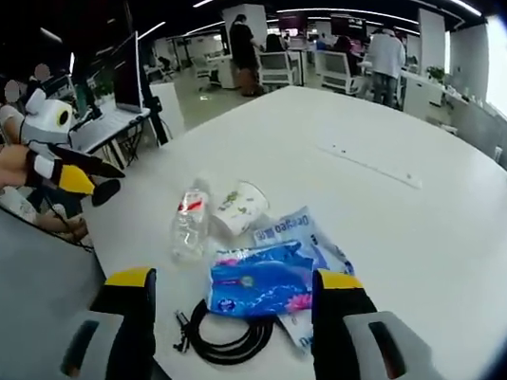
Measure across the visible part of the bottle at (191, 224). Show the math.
True size ≈ 6.0 cm
Edges: (172, 222), (208, 226)
Size in pixels = √((208 − 172)² + (226 − 222)²) = 36 px
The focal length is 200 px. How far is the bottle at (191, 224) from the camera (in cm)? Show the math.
Depth = focal length × true size / size in pixels = 200 × 6.0 / 36 = 33.3 cm
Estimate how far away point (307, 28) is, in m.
2.46
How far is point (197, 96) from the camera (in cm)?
418.3
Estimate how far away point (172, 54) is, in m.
4.75
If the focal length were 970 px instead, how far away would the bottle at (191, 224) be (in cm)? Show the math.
Depth = focal length × true size / size in pixels = 970 × 6.0 / 36 = 161.7 cm
